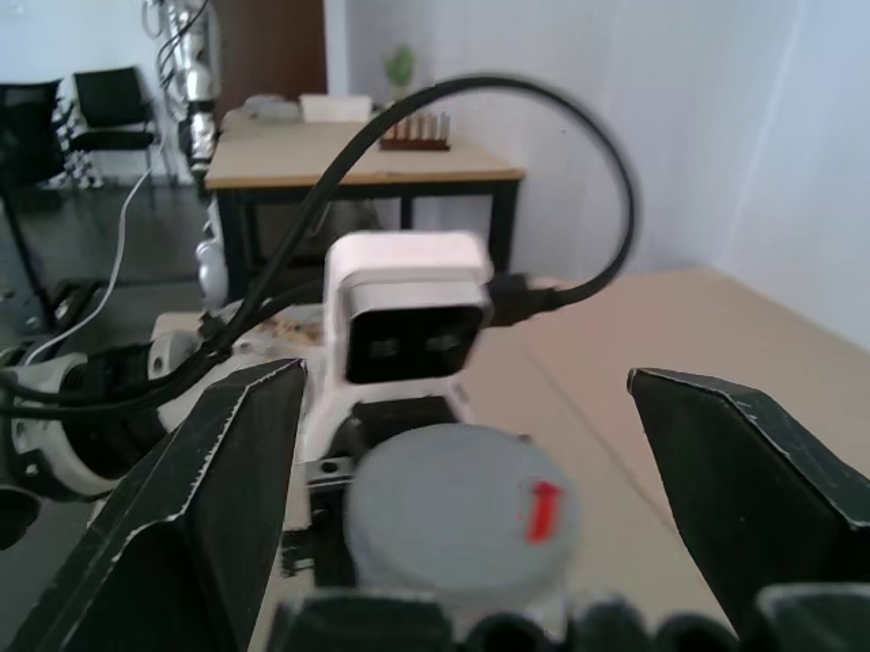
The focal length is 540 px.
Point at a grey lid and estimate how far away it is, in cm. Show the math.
Position in the image: (442, 499)
Endpoints: (351, 488), (574, 538)
Size in pixels = sqrt((574 - 351)^2 + (538 - 488)^2) = 229 px
Actual size ≈ 4.8 cm
Distance = focal length * actual size / size in pixels = 540 * 4.8 / 229 = 11.3 cm
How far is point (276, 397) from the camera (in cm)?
8.7
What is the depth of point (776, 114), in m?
0.71
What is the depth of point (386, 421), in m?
0.18
